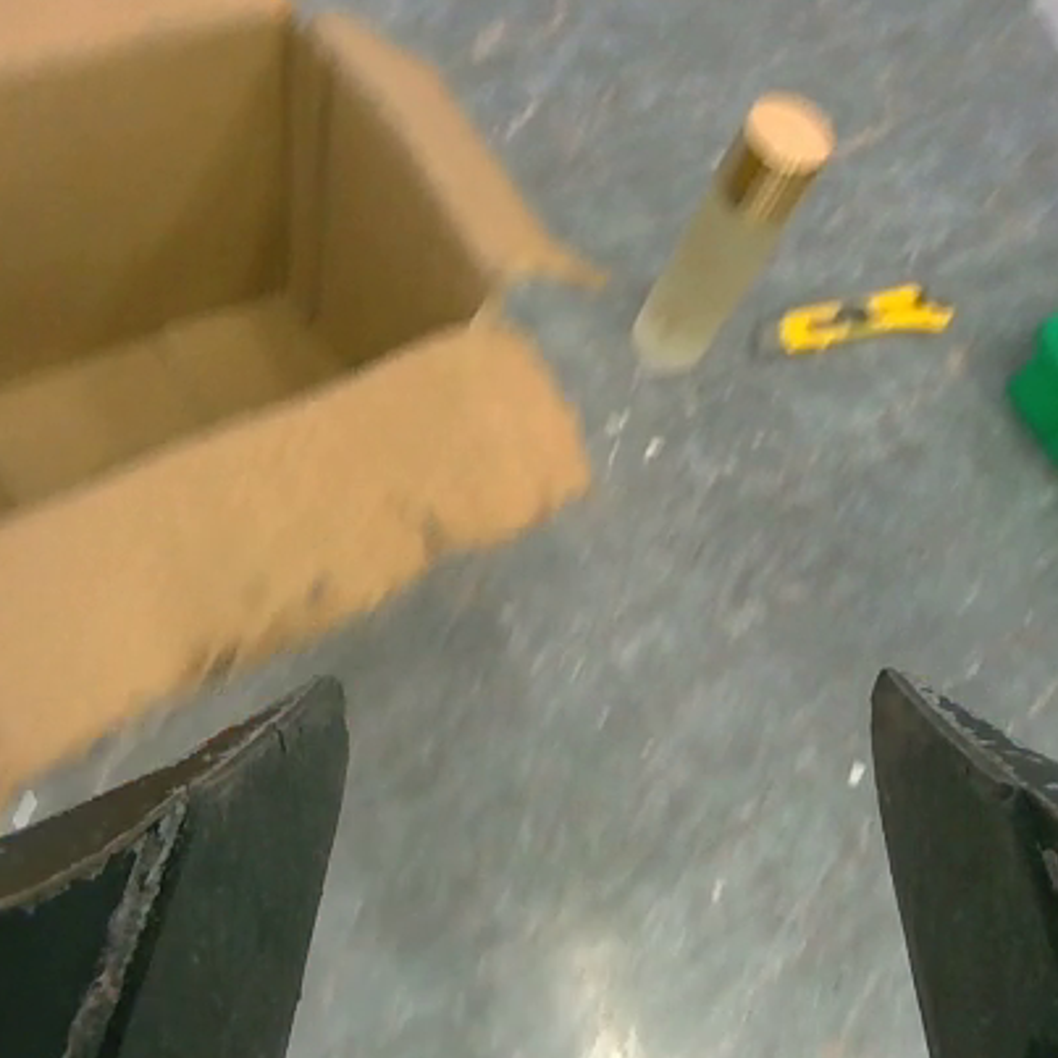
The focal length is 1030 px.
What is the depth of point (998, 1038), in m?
0.10
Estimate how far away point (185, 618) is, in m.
0.28
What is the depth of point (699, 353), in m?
0.59
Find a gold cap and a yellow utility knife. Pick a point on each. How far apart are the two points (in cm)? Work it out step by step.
Gold cap: pixel (783, 143), depth ≈ 44.9 cm
Yellow utility knife: pixel (812, 326), depth ≈ 62.5 cm
Offset in the image plane ≈ 5.9 cm
Depth offset = 62.5 - 44.9 = 17.6 cm
Total distance = √(offset in the image plane² + depth offset²) = √(5.9² + 17.6²) = 18.6 cm
